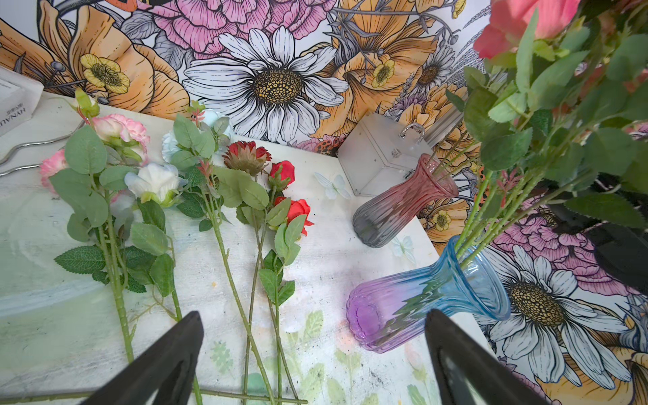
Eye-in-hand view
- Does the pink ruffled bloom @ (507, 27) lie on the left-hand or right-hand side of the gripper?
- right
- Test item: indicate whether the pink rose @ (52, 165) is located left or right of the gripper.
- left
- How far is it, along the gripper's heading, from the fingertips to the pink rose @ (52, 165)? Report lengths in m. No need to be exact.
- 0.18 metres
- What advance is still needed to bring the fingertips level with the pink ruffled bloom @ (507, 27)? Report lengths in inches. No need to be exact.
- 8 inches
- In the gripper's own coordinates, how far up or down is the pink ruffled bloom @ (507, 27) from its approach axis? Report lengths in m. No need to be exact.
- up by 0.12 metres
